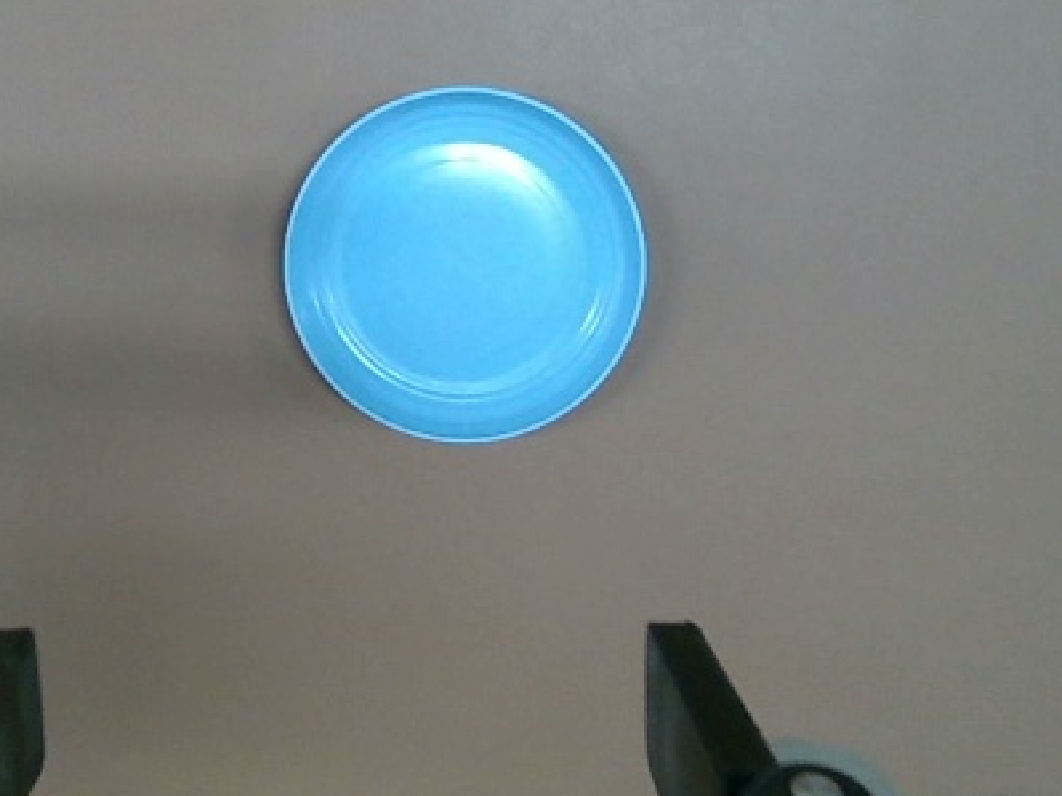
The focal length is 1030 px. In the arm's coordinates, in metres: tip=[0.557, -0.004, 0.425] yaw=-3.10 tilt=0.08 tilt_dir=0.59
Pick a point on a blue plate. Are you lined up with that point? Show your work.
Blue plate: at (464, 254)
Spot straight below the gripper: (436, 253)
Gap right in the image: about 0.016 m
Gap up in the image: about -0.001 m
Image right, in the arm's axes = (cos(yaw), sin(yaw)) = (cos(-3.10), sin(-3.10)) = (-0.999, -0.042)
Image up, in the arm's axes = (-sin(yaw), cos(yaw)) = (0.042, -0.999)
Move = gap right * image right + gap up * image up = 0.016 * (-0.999, -0.042) + (-0.001) * (0.042, -0.999) = (-0.016, 0.000) m
Target = tip + move = (0.557, -0.004) + (-0.016, 0.000) = (0.541, -0.004) m
Distance to move = sqrt((-0.016)^2 + 0.000^2) = 0.016 m
Lined up (within 0.02 m)? 0.016 < 0.02, so yes
